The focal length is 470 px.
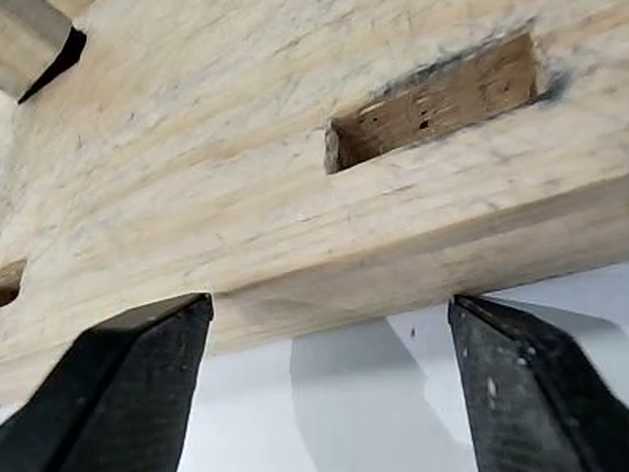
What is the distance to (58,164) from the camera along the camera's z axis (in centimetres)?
16.2

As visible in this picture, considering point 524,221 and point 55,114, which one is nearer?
point 524,221

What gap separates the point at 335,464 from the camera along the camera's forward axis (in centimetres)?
10.0

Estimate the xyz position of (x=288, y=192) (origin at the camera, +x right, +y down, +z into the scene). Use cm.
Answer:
(-0.5, -0.9, 9.7)

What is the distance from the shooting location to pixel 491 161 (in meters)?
0.073

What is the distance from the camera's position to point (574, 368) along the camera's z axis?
59mm

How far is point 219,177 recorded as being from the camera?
0.112m

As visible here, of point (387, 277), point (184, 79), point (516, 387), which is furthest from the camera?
point (184, 79)

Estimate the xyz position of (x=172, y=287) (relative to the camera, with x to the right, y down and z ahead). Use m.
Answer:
(-0.031, 0.011, 0.104)

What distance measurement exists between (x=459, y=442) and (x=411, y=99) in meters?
0.069

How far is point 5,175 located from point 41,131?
0.021 m

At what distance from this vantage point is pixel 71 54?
205 millimetres

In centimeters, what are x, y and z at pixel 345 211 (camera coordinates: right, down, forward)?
(0.6, -0.4, 8.6)

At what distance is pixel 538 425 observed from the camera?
2.24 inches

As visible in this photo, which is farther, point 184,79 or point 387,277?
point 184,79

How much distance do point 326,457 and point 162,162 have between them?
0.083m

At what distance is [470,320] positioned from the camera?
7.9 cm

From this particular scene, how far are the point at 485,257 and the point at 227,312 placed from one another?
5.6 centimetres

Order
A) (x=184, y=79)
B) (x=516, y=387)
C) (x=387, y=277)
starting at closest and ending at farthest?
1. (x=516, y=387)
2. (x=387, y=277)
3. (x=184, y=79)

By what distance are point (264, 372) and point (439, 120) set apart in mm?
72

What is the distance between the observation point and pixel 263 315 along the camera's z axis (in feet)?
0.347

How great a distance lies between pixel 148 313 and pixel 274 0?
86 mm
